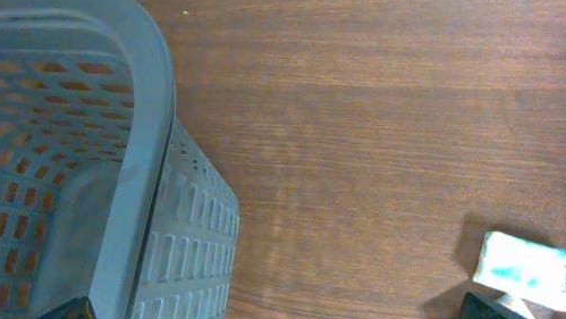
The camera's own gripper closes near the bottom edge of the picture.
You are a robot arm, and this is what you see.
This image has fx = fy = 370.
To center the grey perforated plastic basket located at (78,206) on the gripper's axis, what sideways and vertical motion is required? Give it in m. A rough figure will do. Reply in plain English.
You'd move 0.25 m left and 0.15 m down.
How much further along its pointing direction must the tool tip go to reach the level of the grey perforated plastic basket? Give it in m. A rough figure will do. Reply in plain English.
About 0.32 m along the axis.
